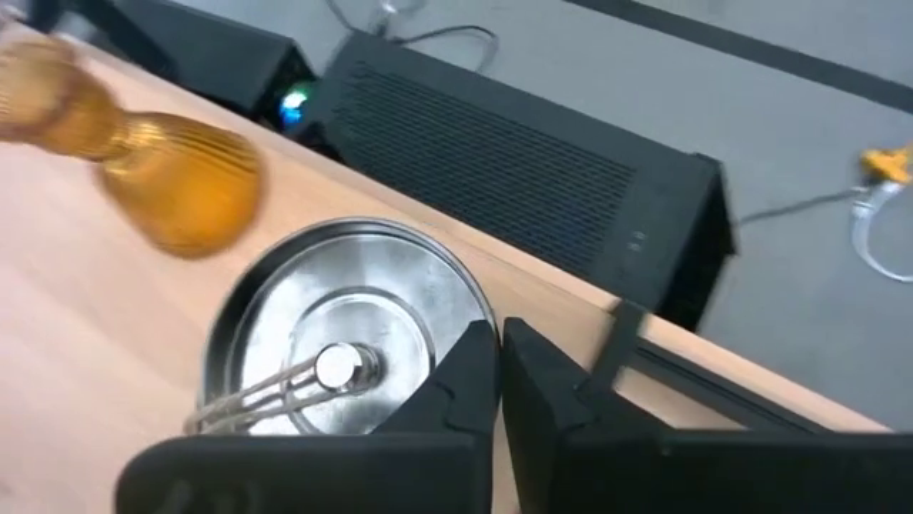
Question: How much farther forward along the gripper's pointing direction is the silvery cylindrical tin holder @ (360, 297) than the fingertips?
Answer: Around 2.0 cm forward.

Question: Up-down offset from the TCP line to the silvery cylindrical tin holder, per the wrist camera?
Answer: You need 0.1 cm up.

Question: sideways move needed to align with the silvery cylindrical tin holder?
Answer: 3.6 cm left or so.

